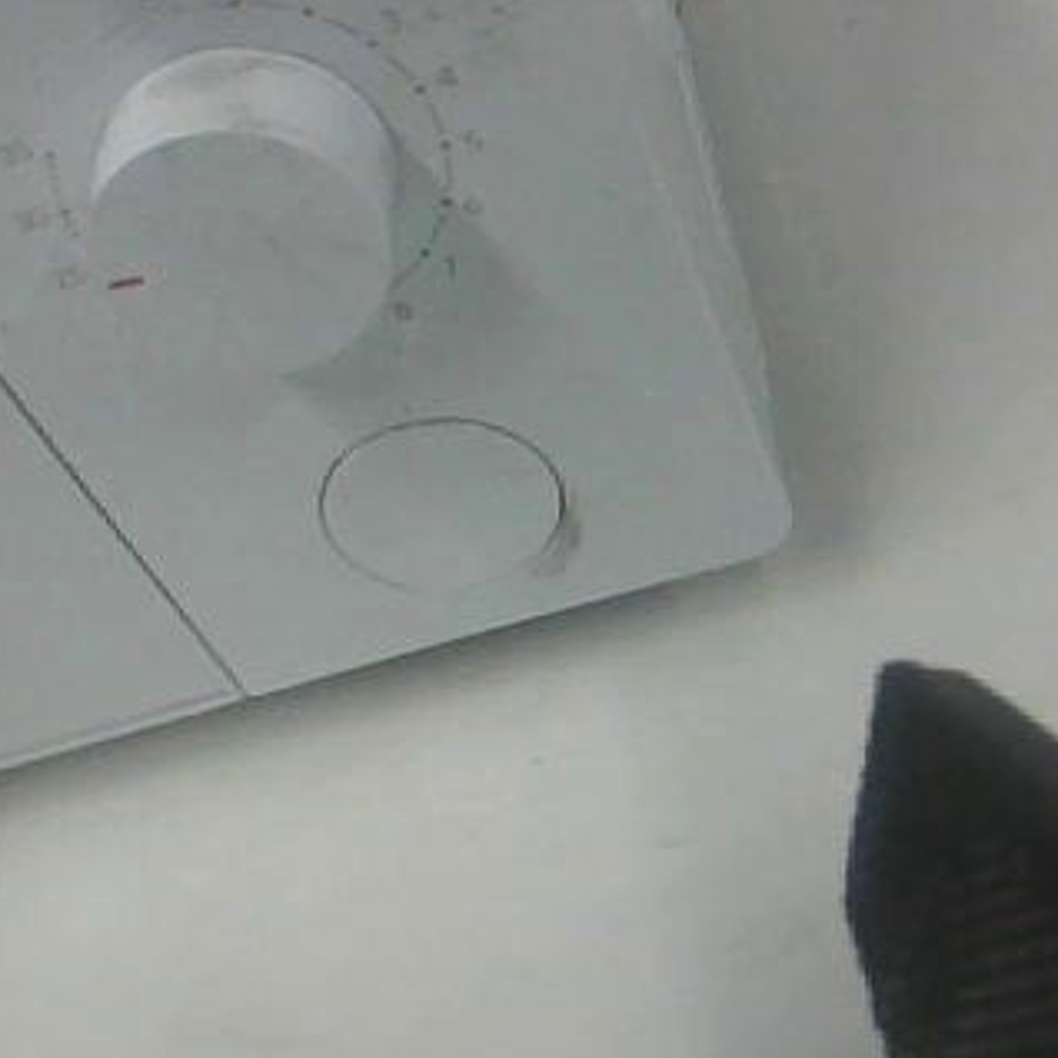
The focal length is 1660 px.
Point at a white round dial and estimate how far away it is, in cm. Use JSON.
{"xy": [241, 214], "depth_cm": 18.6}
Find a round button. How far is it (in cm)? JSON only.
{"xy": [447, 504], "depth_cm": 23.9}
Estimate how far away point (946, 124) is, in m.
0.333
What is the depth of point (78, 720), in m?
0.272
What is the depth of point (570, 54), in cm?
19.2
